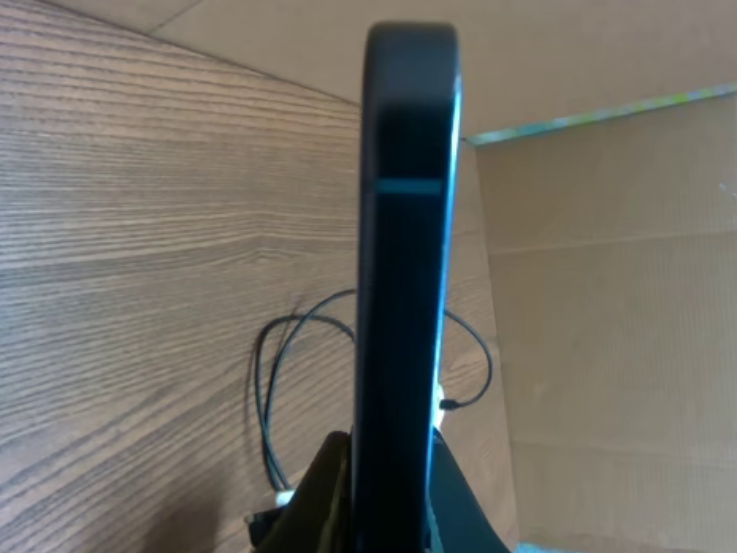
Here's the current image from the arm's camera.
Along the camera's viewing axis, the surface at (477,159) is one hundred one centimetres out.
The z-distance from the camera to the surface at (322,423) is fifty-two centimetres.
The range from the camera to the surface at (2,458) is twenty-seven centimetres.
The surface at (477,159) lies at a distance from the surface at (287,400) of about sixty-nine centimetres.
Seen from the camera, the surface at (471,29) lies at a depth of forty-six centimetres.
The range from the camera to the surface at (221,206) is forty-three centimetres.
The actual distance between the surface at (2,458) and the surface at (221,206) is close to twenty-three centimetres.
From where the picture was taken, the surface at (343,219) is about fifty-eight centimetres away.
